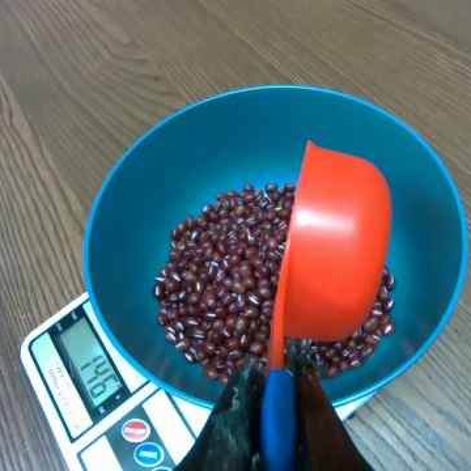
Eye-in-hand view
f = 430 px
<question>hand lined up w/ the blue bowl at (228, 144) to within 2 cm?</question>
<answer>Nope.</answer>
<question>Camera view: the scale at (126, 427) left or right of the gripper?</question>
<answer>It's left for the scale.</answer>
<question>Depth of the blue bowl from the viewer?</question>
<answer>Depth: 25.0 cm.</answer>
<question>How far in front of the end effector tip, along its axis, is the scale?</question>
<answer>9.0 cm ahead.</answer>
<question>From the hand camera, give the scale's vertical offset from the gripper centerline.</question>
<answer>Target offset 11.7 cm down.</answer>
